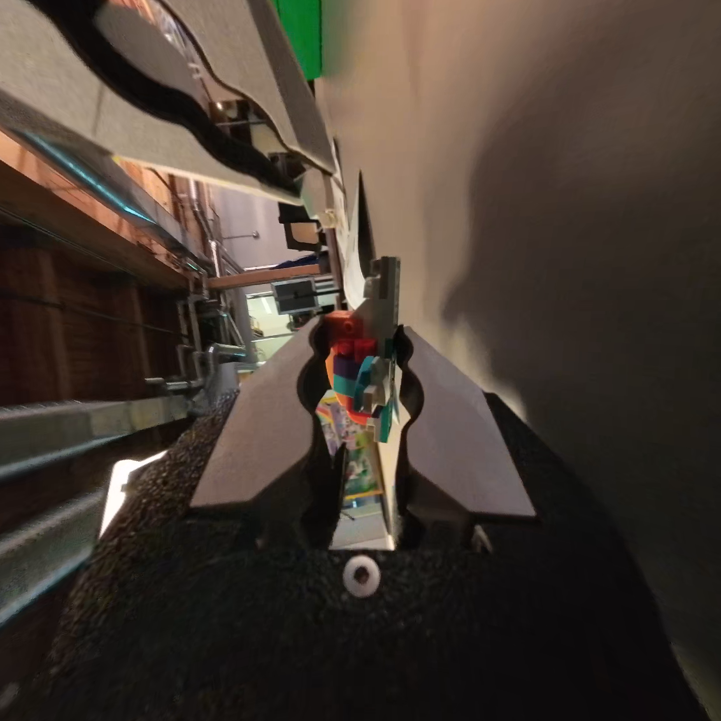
- the grey table at pixel x=571, y=228 z distance from camera (feet): 0.2
- depth reading for the surface at x=94, y=287 (feet): 12.1
- 3D dist the surface at x=622, y=87 to the surface at x=197, y=71 (feet): 17.3
- camera-nearest of the surface at x=197, y=71 and the surface at x=328, y=40: surface at x=328, y=40
- farther target (the surface at x=211, y=499, the surface at x=14, y=703): surface at x=14, y=703
